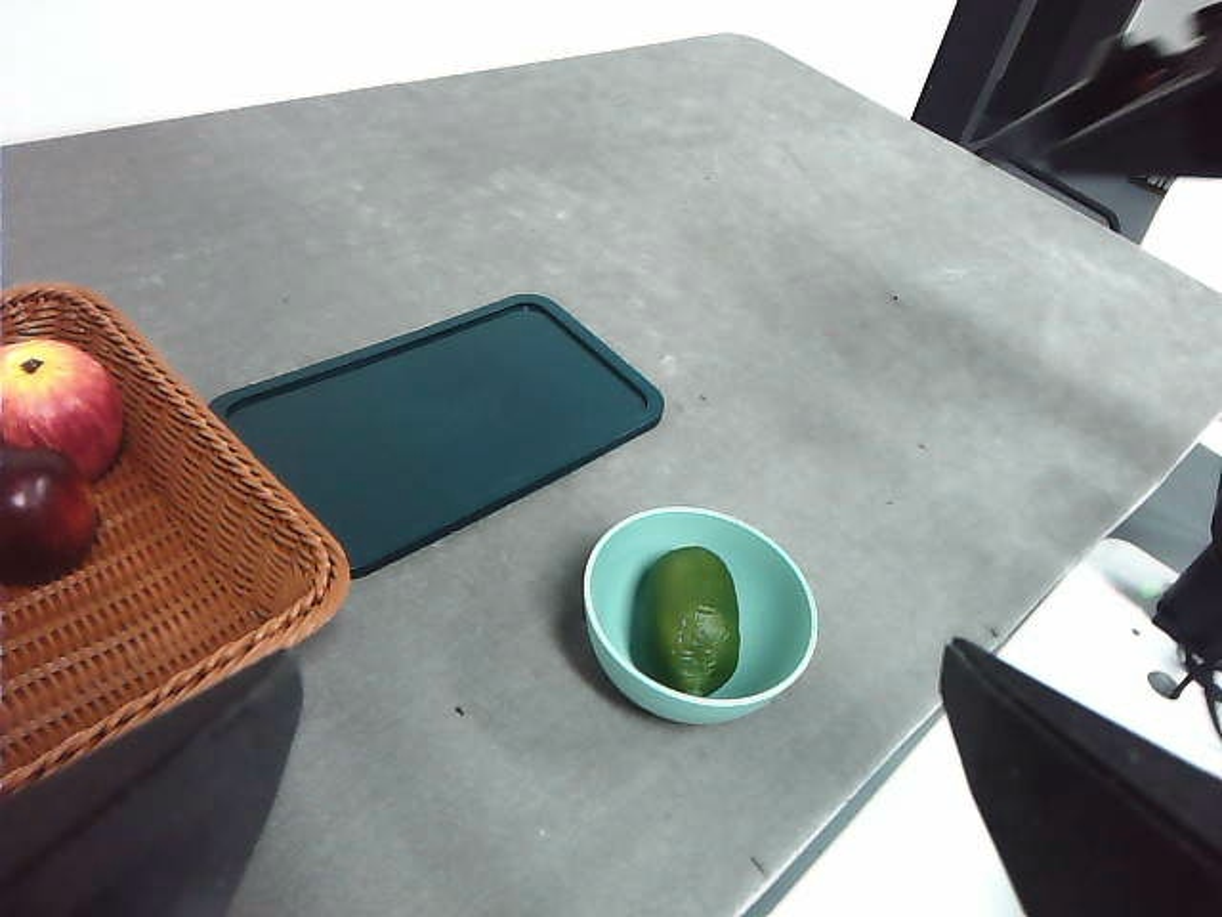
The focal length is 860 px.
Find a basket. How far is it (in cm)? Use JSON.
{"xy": [163, 575], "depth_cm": 44.6}
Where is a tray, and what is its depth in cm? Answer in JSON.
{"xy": [442, 426], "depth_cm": 56.8}
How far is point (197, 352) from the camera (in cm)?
58.2
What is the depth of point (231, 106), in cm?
82.5
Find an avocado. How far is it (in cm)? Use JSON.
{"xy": [688, 619], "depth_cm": 44.0}
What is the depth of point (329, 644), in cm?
44.5
